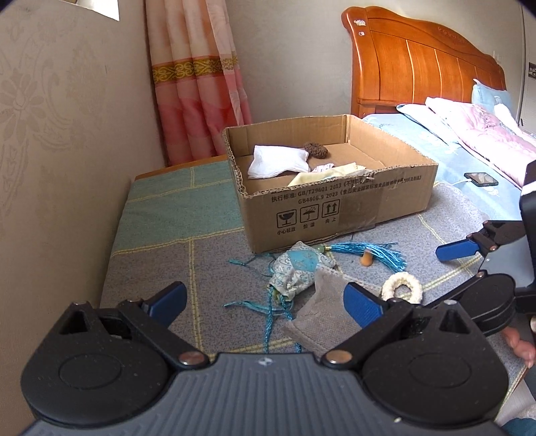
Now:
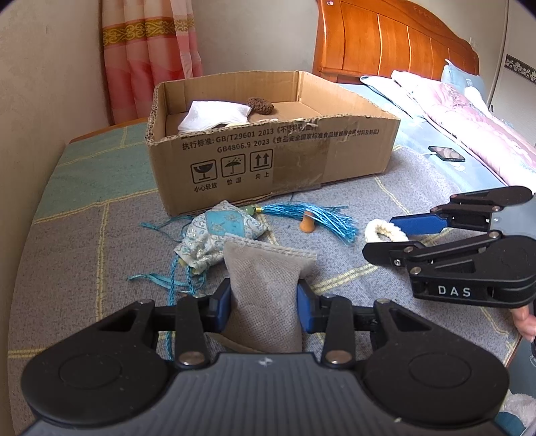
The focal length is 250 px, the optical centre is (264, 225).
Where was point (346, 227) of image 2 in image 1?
[397, 260]
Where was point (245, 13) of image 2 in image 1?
[283, 47]
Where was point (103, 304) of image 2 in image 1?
[201, 326]
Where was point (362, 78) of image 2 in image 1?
[399, 107]
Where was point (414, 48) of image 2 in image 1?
[444, 70]
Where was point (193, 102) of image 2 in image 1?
[256, 147]
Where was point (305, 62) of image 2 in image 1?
[343, 93]
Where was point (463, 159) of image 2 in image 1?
[496, 183]
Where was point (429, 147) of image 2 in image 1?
[465, 174]
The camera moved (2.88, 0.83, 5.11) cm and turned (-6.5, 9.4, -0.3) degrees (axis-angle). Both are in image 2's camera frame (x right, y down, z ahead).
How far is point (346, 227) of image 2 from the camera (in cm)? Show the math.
In image 1: (397, 260)
Lens distortion: too large to triangulate
Depth by eye ~ 20.6 cm
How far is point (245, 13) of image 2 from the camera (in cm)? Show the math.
In image 1: (283, 47)
Lens distortion: too large to triangulate
Depth by eye ~ 84.3 cm
